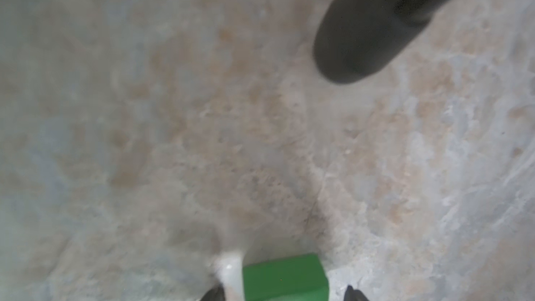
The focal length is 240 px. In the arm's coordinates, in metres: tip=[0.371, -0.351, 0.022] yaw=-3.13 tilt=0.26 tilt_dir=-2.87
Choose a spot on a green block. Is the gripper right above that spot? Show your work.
Green block: pixel (286, 284)
Going straight down, the gripper lands at: (286, 297)
Offset right in the picture ≈ -0.001 m
Offset up in the picture ≈ 0.014 m
Picture right, in the arm's axes = (cos(yaw), sin(yaw)) = (cos(-3.13), sin(-3.13)) = (-1.000, -0.012)
Picture up, in the arm's axes = (-sin(yaw), cos(yaw)) = (0.012, -1.000)
Move = offset right * picture right + offset up * picture up = -0.001 * (-1.000, -0.012) + 0.014 * (0.012, -1.000) = (0.001, -0.014) m
New position = tip + move = (0.371, -0.351) + (0.001, -0.014) = (0.372, -0.365) m
Distance to move = sqrt(0.001^2 + (-0.014)^2) = 0.014 m
Lined up (within 0.02 m)? 0.014 < 0.02, so yes
